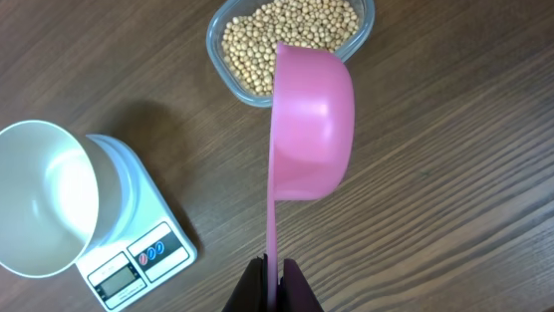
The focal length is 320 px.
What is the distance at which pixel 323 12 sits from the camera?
33.9cm

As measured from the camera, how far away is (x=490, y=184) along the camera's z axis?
33.7 cm

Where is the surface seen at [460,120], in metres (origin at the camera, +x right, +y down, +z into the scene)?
(0.196, -0.038, 0.344)

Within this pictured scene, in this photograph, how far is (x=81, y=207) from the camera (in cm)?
40.1

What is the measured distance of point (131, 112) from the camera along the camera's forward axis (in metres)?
0.429

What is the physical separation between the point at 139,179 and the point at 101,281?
145 millimetres

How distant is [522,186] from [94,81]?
53.5cm

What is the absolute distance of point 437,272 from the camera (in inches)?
13.67

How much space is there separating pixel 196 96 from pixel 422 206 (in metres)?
0.297

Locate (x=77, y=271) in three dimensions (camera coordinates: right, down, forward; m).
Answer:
(-0.279, 0.162, 0.445)

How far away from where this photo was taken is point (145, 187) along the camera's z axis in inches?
15.67

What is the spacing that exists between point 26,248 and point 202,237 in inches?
7.96

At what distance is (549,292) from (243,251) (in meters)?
0.323

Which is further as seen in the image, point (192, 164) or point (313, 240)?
point (192, 164)

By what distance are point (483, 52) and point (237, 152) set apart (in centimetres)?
29.2

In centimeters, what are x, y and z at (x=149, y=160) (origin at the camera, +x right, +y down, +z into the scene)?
(-16.7, 0.7, 42.2)

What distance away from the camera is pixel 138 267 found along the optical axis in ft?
1.325

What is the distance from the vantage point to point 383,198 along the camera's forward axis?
360 millimetres

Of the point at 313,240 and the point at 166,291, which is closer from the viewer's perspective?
the point at 313,240

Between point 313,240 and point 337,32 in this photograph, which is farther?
point 313,240

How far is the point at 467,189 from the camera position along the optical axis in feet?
1.122
